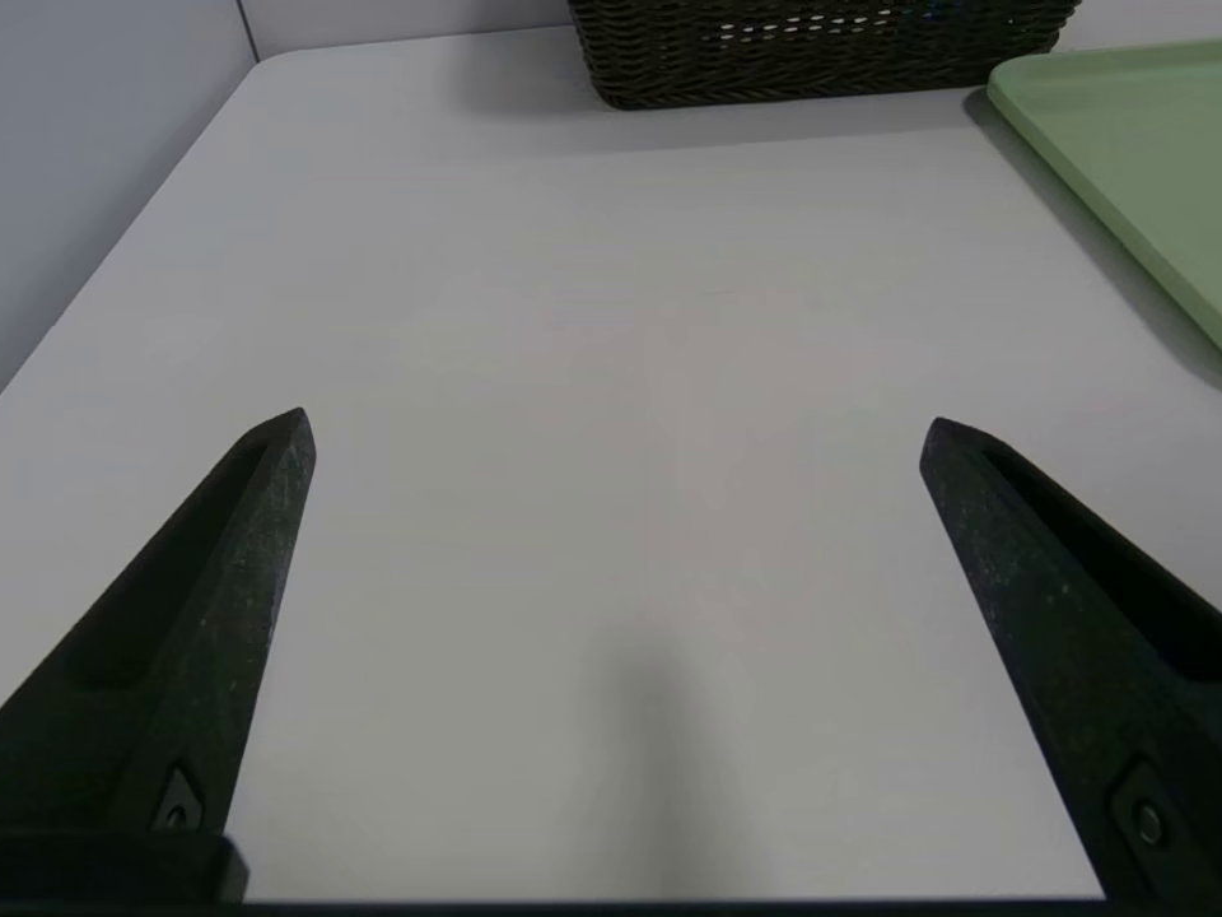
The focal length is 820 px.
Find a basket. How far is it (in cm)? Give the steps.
Position in the image: (680, 52)
Edge pixels: (584, 54), (1024, 54)
Apparent span = 1024 - 584 = 440 px
Physical span ≈ 22.2 cm
Depth = focal length * physical span / apparent span = 820 * 22.2 / 440 = 41.4 cm
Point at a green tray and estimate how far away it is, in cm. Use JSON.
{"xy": [1199, 135], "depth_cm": 35.7}
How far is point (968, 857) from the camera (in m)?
0.162
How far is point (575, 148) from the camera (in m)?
0.411
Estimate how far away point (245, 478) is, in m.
0.104
